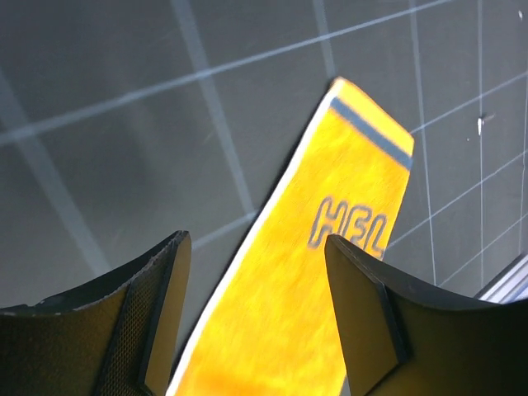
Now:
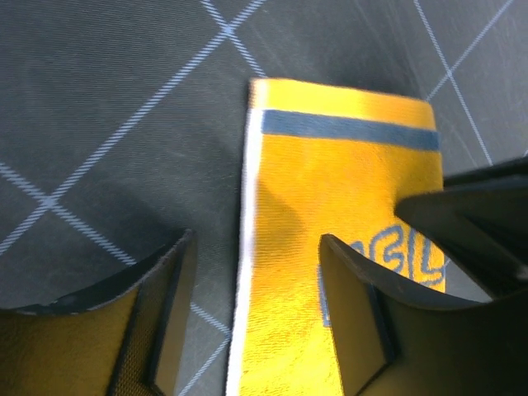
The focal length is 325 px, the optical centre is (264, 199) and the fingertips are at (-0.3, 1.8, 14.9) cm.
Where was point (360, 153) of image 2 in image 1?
[369, 148]
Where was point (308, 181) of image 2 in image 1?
[335, 149]
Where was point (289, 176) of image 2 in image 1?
[326, 141]
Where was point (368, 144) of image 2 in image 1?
[375, 146]
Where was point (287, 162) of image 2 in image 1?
[330, 131]
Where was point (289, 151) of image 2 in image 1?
[335, 124]
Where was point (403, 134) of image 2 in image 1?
[394, 150]
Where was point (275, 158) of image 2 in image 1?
[326, 125]
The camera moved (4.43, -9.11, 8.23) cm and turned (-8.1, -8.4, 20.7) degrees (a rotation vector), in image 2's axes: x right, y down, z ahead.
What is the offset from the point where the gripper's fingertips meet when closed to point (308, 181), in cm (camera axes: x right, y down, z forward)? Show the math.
Match in image 1: (335, 149)
Lens distortion: small
With the camera's turn undone = (335, 149) rotated by (8.1, 8.4, -20.7) degrees = (357, 65)
Parallax in y = 65 − 181 = -116 px
Pixels from centre = 65 − 199 = -134 px
Depth = (focal length × move down − pixels from centre × move ahead) ÷ parallax = (325 × (-9.11) − (-134) × 8.23) ÷ (-116) = (-2960.75 − (-1102.82)) ÷ (-116) = -1857.93 ÷ (-116) = 16.0 cm
Right of the camera = (x − centre x) × depth ÷ focal length = (308 − 264) × 16.0 ÷ 325 = 2.2 cm
Down from the camera = (y − centre y) × depth ÷ focal length = (181 − 199) × 16.0 ÷ 325 = -0.9 cm
From the fingertips = (right, down, depth) − fingertips = (2.2, -0.9, 16.0) − (-0.3, 1.8, 14.9) = (2.5, -2.7, 1.1) cm
Between the fingers? no
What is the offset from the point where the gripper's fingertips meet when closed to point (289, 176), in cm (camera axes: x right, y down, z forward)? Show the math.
Match in image 1: (326, 141)
Lens distortion: small
With the camera's turn undone = (326, 141) rotated by (8.1, 8.4, -20.7) degrees = (344, 61)
Parallax in y = 61 − 176 = -115 px
Pixels from centre = 61 − 199 = -138 px
Depth = (focal length × move down − pixels from centre × move ahead) ÷ parallax = (325 × (-9.11) − (-138) × 8.23) ÷ (-115) = (-2960.75 − (-1135.74)) ÷ (-115) = -1825.01 ÷ (-115) = 15.9 cm
Right of the camera = (x − centre x) × depth ÷ focal length = (289 − 264) × 15.9 ÷ 325 = 1.2 cm
Down from the camera = (y − centre y) × depth ÷ focal length = (176 − 199) × 15.9 ÷ 325 = -1.1 cm
From the fingertips = (right, down, depth) − fingertips = (1.2, -1.1, 15.9) − (-0.3, 1.8, 14.9) = (1.5, -2.9, 1.0) cm
Between the fingers? no
